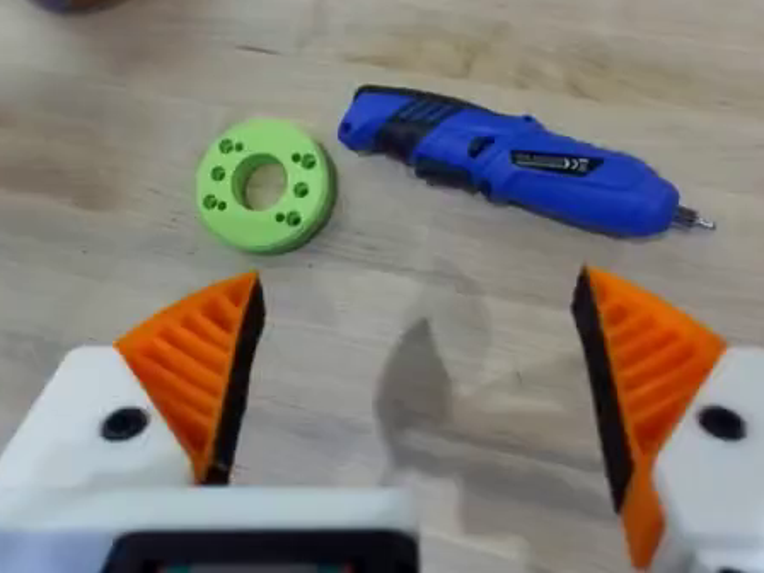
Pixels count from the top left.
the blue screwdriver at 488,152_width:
0.05 metres
